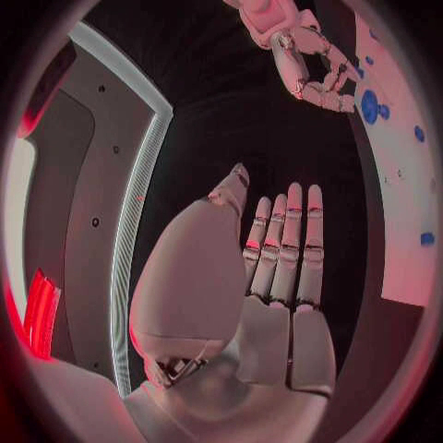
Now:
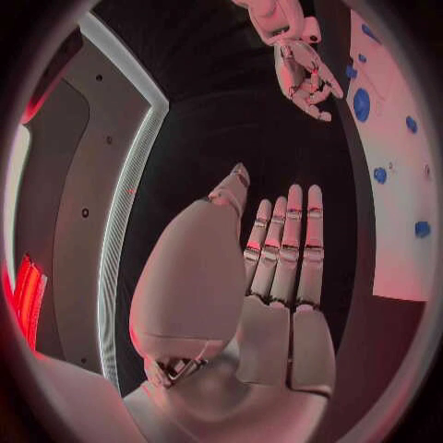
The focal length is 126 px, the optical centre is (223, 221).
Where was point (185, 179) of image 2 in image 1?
[193, 184]
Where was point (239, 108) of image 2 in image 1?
[243, 109]
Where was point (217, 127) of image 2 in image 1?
[222, 130]
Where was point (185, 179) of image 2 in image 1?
[194, 184]
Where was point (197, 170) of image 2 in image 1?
[205, 174]
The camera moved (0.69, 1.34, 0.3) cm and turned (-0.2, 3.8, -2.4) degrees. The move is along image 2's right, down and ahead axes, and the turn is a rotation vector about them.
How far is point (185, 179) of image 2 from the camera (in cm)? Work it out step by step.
Match in image 1: (194, 184)
Lens distortion: too large to triangulate
Depth by eye ~ 79.5 cm
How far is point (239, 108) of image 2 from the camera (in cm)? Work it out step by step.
Match in image 1: (243, 109)
Lens distortion: too large to triangulate
Depth by eye ~ 79.1 cm
